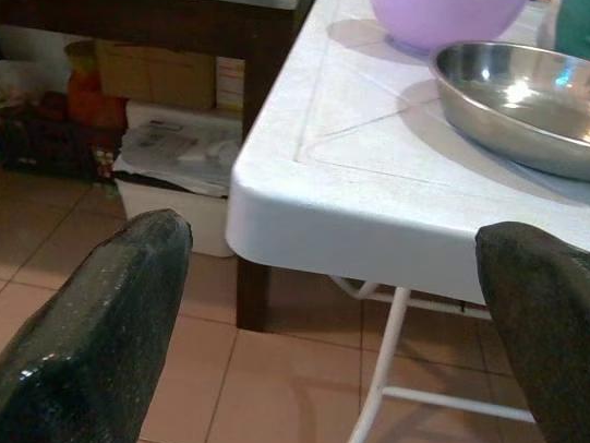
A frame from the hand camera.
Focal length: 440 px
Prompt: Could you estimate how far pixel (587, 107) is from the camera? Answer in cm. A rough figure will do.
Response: 30 centimeters from the camera.

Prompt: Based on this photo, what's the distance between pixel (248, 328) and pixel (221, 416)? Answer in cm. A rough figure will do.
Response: I'd say 20 centimeters.

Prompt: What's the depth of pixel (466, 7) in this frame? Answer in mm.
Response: The camera is 331 millimeters from pixel (466, 7).

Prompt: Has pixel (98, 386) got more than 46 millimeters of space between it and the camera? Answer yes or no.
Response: Yes

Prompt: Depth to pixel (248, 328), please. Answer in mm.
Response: About 1007 millimeters.

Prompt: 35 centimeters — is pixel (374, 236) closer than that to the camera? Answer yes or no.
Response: Yes

